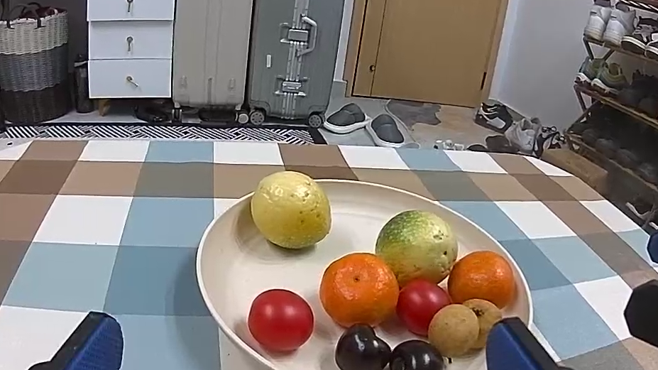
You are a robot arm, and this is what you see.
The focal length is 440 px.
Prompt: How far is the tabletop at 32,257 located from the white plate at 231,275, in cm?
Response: 13.6

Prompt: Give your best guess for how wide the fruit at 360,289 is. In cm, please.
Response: 4.0

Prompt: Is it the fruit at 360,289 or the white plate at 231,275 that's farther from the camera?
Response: white plate

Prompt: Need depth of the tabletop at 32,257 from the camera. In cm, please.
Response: 24.6

